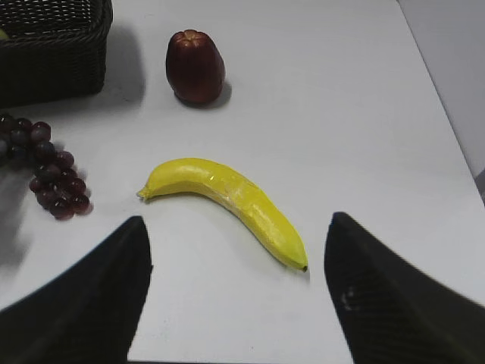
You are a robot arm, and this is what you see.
Question: Within 2 inches, is the end effector aimed at the banana near (228, 205)? Write 1 for yes and 0 for no.
Answer: 0

